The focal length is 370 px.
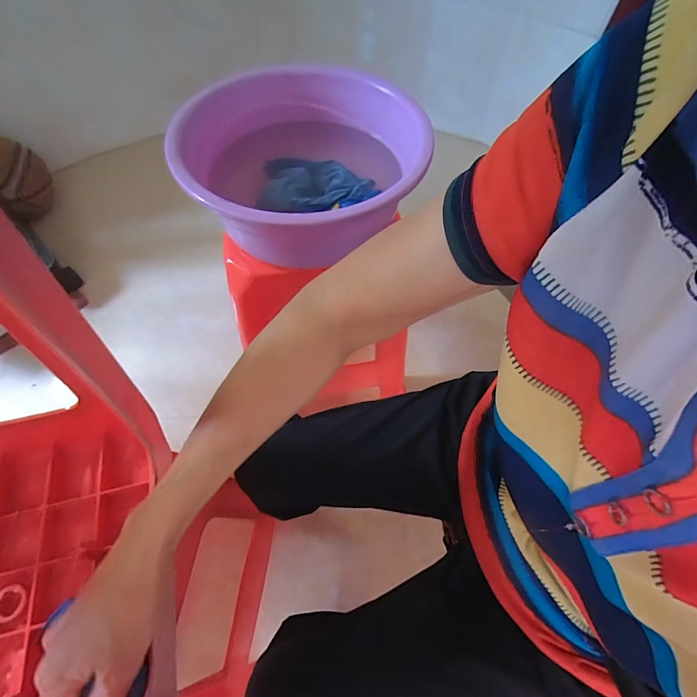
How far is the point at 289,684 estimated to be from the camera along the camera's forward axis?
1.129ft

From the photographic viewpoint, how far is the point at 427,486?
0.450 m

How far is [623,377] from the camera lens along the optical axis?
0.652 ft

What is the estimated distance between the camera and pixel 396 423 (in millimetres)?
438

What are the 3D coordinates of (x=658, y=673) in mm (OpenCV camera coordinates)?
(183, 191, 218)

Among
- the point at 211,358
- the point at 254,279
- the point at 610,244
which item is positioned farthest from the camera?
the point at 211,358

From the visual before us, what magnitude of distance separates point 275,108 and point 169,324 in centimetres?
65.3

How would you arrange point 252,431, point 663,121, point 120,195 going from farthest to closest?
1. point 120,195
2. point 252,431
3. point 663,121

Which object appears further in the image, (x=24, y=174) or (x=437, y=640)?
(x=24, y=174)

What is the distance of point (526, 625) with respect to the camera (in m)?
0.339

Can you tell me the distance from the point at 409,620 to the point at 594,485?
0.850 ft

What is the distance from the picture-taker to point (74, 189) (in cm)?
112.8

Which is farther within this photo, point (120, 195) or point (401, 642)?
point (120, 195)

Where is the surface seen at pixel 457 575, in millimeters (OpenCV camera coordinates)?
(126, 261, 424)

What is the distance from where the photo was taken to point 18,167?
3.360 feet

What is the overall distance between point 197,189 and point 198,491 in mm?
325

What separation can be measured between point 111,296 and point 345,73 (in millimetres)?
854

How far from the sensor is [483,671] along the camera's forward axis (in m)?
0.338

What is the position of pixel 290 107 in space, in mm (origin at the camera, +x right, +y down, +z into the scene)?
(-91, -376, 575)

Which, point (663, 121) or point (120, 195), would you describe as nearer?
point (663, 121)

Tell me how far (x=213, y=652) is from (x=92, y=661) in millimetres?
604

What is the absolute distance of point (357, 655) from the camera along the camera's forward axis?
36.3 cm

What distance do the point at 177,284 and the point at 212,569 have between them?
73.4 cm
